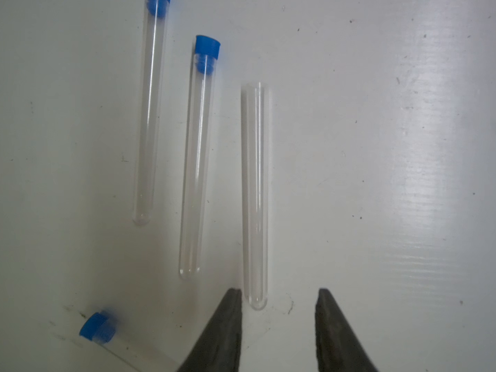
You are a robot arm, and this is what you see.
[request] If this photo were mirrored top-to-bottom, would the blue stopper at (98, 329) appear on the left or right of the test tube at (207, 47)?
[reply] left
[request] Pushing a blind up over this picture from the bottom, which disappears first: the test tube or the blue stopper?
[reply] the blue stopper
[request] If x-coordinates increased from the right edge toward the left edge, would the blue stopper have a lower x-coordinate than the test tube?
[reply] no
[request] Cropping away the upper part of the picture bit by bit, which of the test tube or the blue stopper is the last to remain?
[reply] the blue stopper
